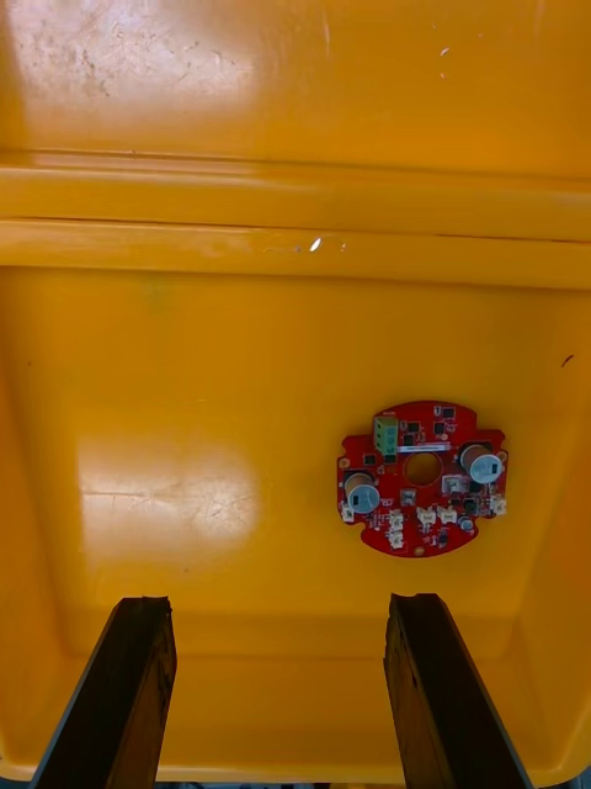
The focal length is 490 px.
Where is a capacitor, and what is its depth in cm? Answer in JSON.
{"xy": [362, 494], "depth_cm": 24.2}
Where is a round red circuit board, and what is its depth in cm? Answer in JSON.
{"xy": [425, 477], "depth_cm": 26.1}
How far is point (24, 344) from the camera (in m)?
0.234
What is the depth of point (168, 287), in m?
0.224
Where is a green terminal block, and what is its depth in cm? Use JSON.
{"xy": [384, 432], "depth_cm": 24.3}
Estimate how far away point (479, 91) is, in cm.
19.4
